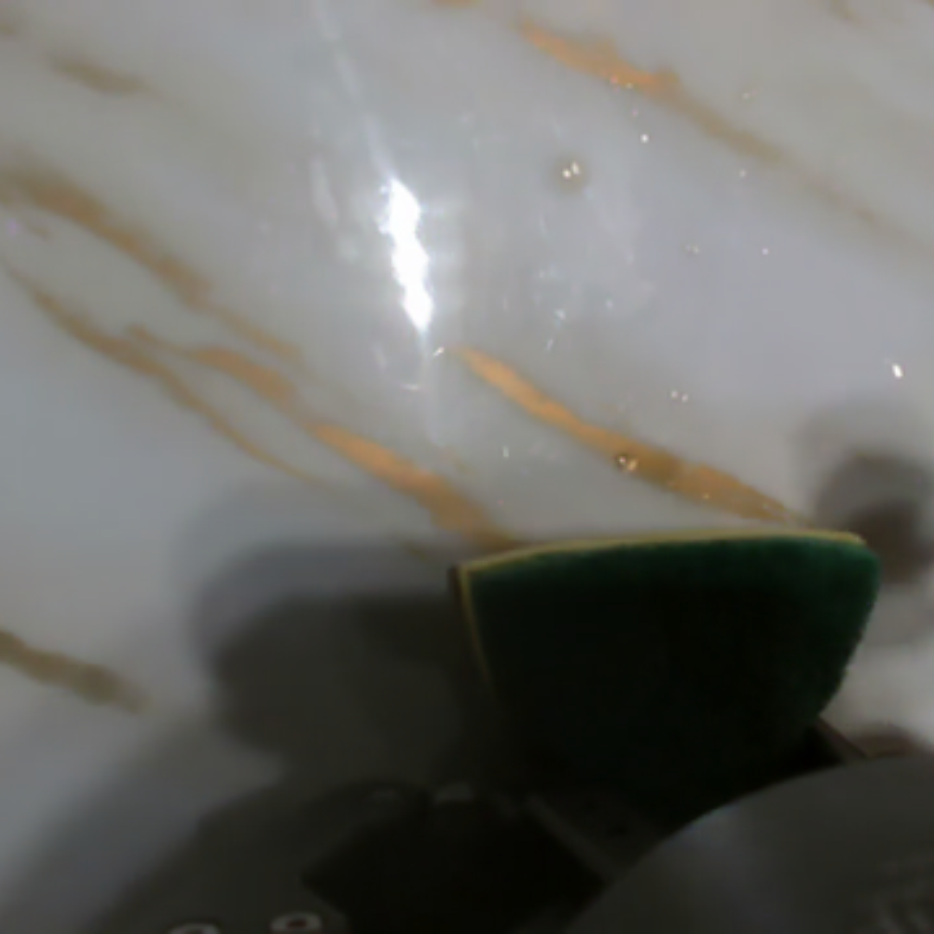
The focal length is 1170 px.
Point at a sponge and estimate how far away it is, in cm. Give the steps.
Position in the image: (668, 644)
Endpoints: (496, 690), (848, 666)
Apparent size = √((848 − 496)² + (690 − 666)²) = 353 px
True size ≈ 4.8 cm
Depth = focal length × true size / apparent size = 1170 × 4.8 / 353 = 15.9 cm
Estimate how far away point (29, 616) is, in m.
0.207
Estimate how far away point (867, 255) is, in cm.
21.7
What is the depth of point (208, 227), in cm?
20.7
